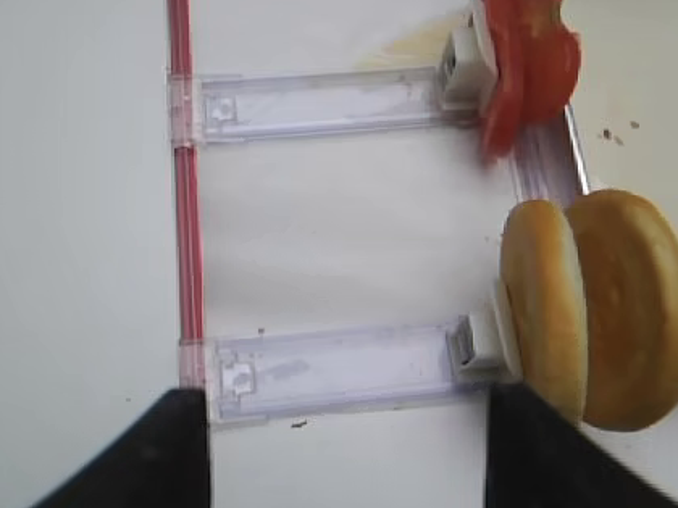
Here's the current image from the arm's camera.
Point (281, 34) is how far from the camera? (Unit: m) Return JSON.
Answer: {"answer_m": 0.413}
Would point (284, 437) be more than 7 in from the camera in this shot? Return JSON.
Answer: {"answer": true}
